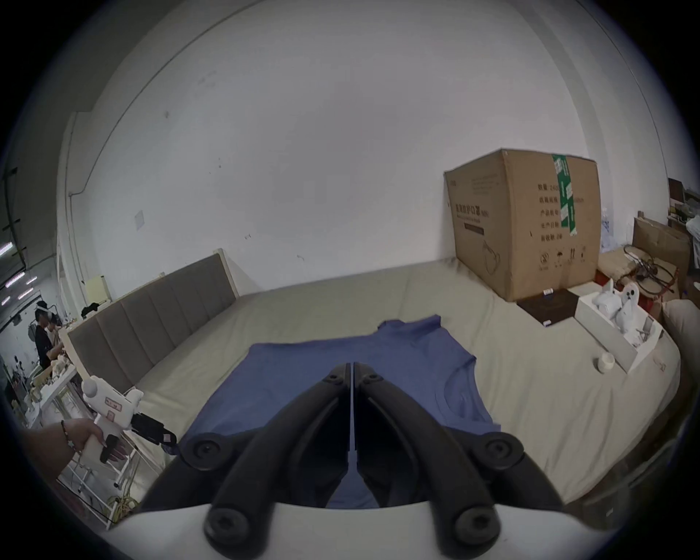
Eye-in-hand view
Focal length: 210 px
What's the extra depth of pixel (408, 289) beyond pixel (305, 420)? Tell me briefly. Depth-wise, pixel (408, 289) exceeds pixel (305, 420) by 0.792 metres.
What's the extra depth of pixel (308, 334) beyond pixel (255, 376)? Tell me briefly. Depth-wise, pixel (308, 334) exceeds pixel (255, 376) by 0.174 metres.
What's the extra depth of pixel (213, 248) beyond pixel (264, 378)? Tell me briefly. Depth-wise, pixel (213, 248) exceeds pixel (264, 378) by 0.812 metres.
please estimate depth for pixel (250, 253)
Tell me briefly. The estimated depth of pixel (250, 253) from the camera is 1.290 metres.
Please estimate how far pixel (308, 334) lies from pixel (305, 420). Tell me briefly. The straight-line distance between pixel (308, 334) and pixel (305, 420) is 0.654 metres.
